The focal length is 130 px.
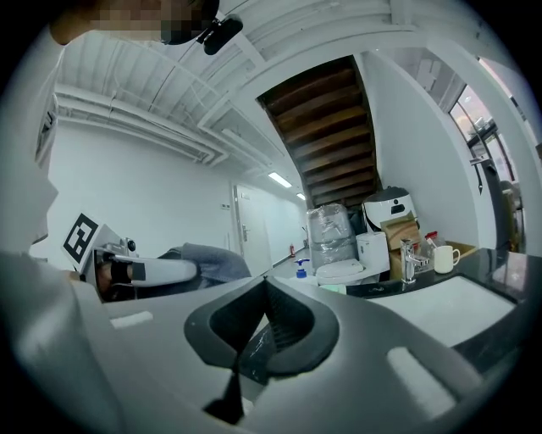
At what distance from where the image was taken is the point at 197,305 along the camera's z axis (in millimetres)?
60

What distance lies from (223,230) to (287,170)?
2217 millimetres

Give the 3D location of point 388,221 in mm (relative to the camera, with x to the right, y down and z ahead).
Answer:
(1125, 65, 960)

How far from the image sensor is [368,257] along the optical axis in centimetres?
89.3

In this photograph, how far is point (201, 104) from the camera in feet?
3.865

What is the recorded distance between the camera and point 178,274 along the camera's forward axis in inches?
4.50

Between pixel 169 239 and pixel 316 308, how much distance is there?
6.051 ft

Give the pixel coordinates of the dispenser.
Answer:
(302, 269)

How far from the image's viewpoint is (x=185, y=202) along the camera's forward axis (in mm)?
1645

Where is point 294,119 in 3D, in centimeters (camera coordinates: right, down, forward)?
(31.7, -123.2, 142.7)

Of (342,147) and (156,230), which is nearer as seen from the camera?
(156,230)

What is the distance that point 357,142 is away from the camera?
1517mm

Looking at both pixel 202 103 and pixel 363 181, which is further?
pixel 363 181

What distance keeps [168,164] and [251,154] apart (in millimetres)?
1373

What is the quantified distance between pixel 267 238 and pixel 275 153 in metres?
1.923

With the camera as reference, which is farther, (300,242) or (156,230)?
(300,242)

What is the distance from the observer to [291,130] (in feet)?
5.231

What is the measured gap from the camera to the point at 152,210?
1241 mm
